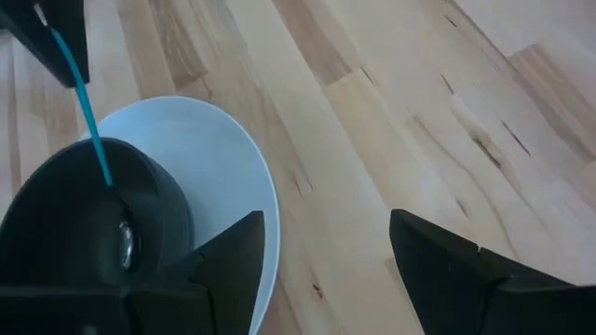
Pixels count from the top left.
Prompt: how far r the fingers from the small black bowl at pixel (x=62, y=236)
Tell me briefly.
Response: Looks like 9.9 inches.

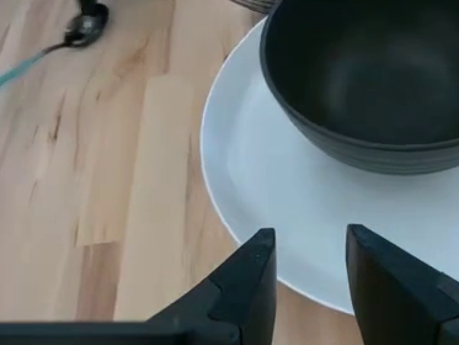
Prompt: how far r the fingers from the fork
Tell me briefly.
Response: Looks like 12.0 inches.

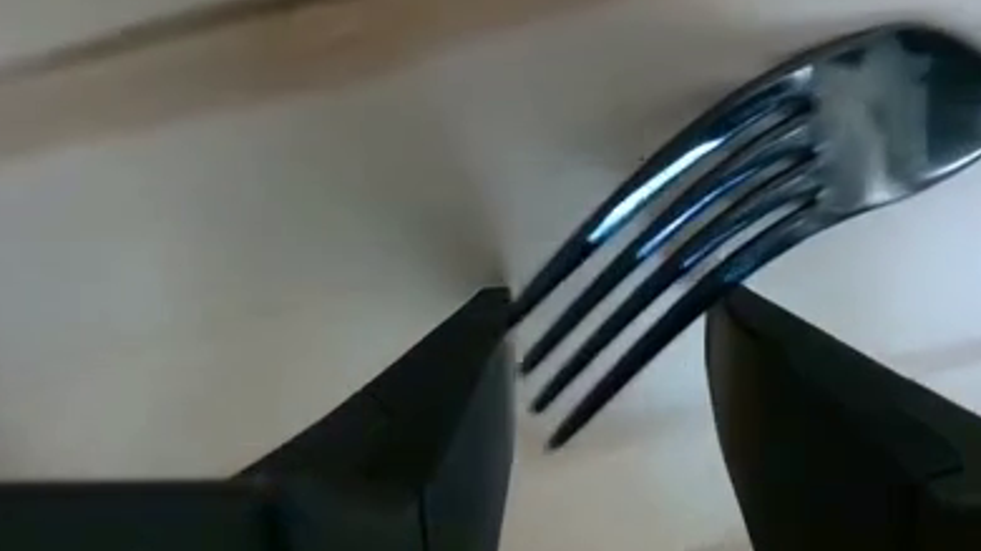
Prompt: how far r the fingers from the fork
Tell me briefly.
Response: Looks like 1.7 inches.

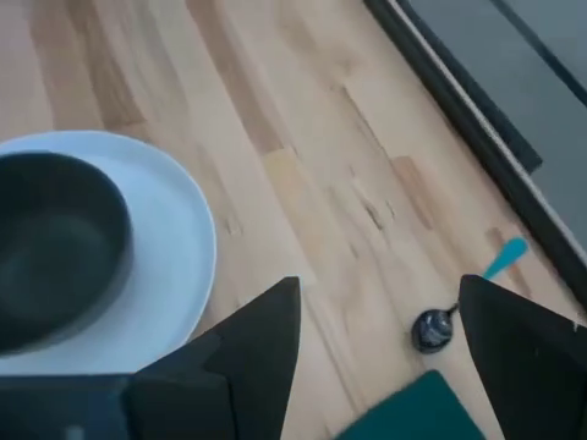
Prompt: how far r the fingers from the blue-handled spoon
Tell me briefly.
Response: Looks like 10.2 inches.

